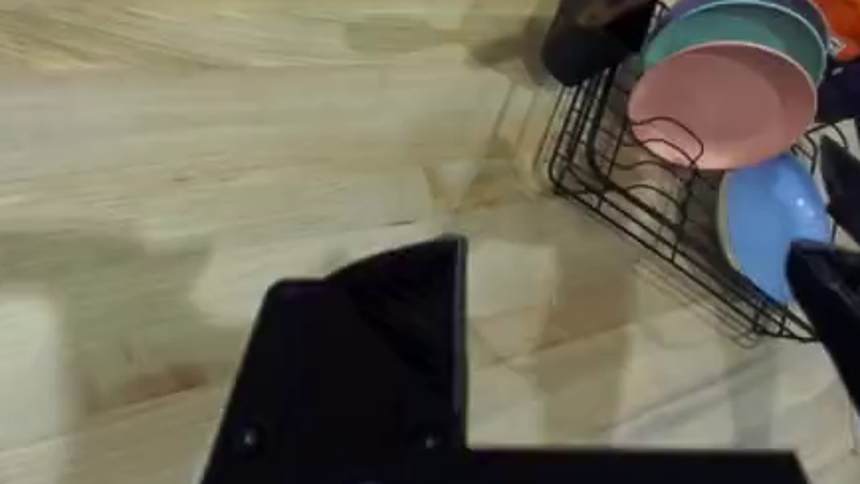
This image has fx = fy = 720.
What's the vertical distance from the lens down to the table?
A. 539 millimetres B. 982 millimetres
A. 539 millimetres
